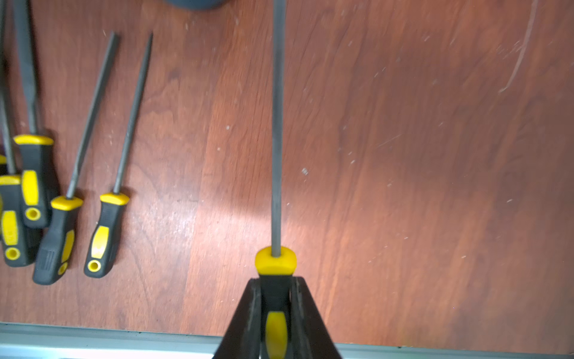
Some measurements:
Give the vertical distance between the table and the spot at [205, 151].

0.0 centimetres

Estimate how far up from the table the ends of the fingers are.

9.2 centimetres

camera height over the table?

17.8 centimetres

